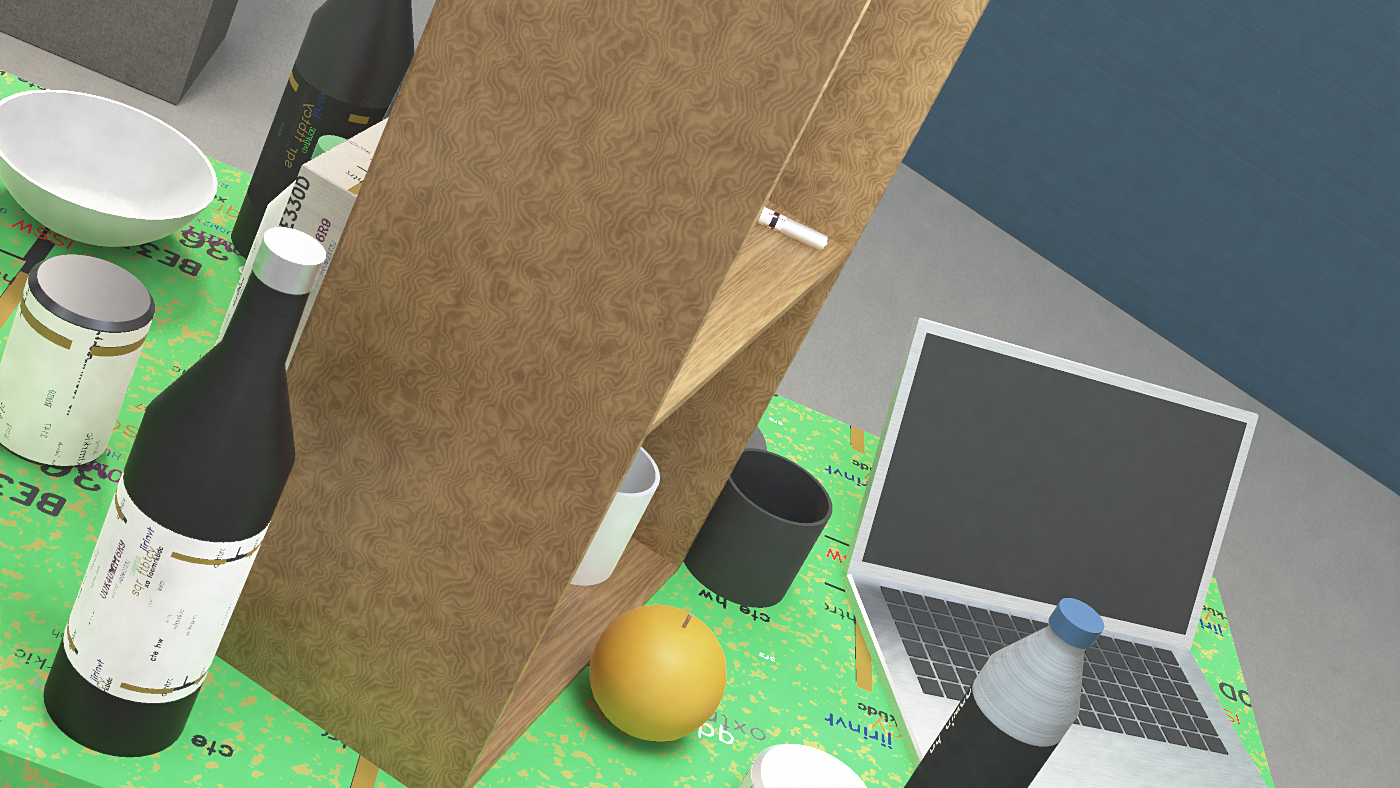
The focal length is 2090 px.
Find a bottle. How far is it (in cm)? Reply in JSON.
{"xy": [1015, 708], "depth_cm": 123.4}
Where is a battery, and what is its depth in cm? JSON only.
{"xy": [793, 229], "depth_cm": 127.9}
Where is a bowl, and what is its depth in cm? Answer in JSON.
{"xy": [100, 168], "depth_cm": 152.6}
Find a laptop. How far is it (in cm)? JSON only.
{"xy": [1039, 524], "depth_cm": 156.8}
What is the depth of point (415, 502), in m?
1.092
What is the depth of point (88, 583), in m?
1.055
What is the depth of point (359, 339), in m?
1.071
